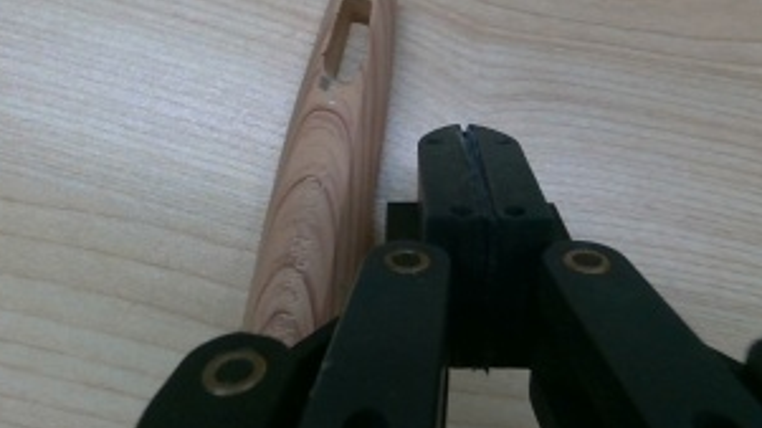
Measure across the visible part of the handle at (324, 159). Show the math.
Actual span ≈ 2.2 cm
Opposite edges: (283, 150), (379, 172)
Span in pixels = √((379 − 283)² + (172 − 150)²) = 98 px
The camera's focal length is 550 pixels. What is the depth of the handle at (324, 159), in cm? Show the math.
Distance = focal length × actual span ÷ span in pixels = 550 × 2.2 ÷ 98 = 12.3 cm
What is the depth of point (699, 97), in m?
0.14
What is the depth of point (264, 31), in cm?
14.1
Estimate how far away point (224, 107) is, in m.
0.14
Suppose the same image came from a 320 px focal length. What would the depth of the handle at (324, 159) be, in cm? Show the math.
Distance = focal length × actual span ÷ span in pixels = 320 × 2.2 ÷ 98 = 7.2 cm
